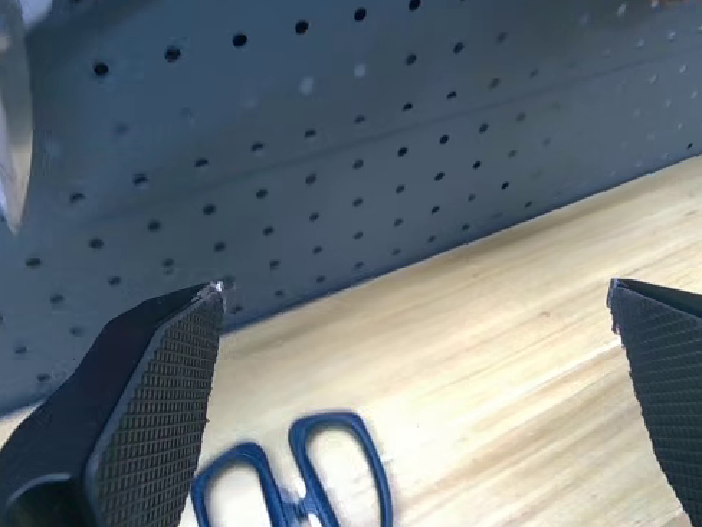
- Work out how far the dark-handled steel scissors @ [298, 504] is from the camera's viewpoint. Give it in m.
- 0.252 m
- please estimate depth for pixel [356, 69]
Give it in m.
- 0.233 m
- Camera-to-pixel [416, 163] range, in m?
- 0.289 m
- Tell me how far into the scene the light wood-grain table @ [547, 375] sits, measured from the camera. Give it in m.
- 0.292 m
- Give me the depth of pixel [417, 491]. Give it in m.
- 0.256 m
- ok so pixel [275, 7] and pixel [617, 202], which one is further away from the camera in this shot
- pixel [617, 202]
